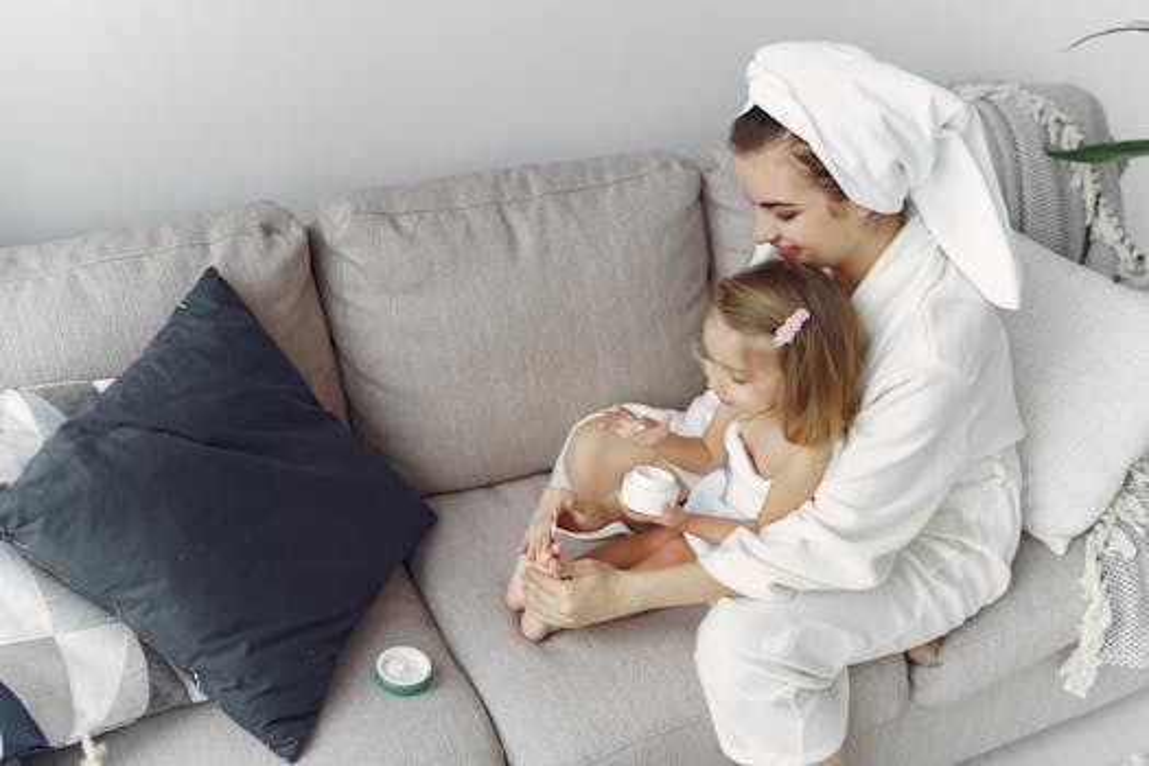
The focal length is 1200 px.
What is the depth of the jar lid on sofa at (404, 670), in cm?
161.0
